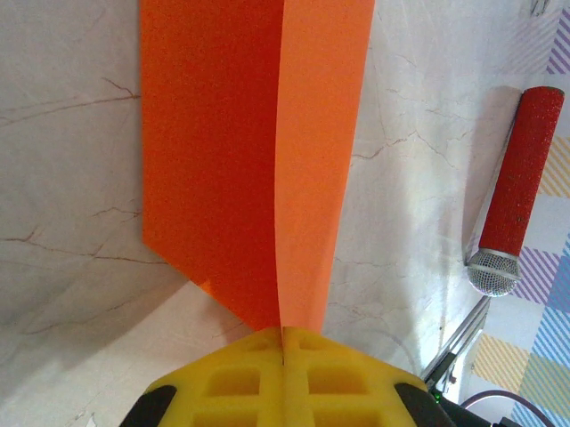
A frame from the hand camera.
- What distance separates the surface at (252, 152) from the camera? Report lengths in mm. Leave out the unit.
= 78
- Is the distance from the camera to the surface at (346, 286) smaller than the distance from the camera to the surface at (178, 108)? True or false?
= false
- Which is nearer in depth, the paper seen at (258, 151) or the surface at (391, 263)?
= paper seen at (258, 151)
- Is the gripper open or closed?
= The gripper looks closed, with its two jaws meeting at the tips.
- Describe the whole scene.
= A folded orange sheet extends up from the tips of a yellow gripper, over a pale surface with reddish-brown, crack-like veins. To the right lies a red cylindrical object with a silvery mesh end. Along the right edge is a patterned area of pastel striped and checked patches.
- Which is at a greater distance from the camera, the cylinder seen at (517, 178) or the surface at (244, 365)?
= cylinder seen at (517, 178)
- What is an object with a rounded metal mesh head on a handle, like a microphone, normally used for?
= A microphone is normally used to pick up a voice or other sound so it can be amplified or recorded.
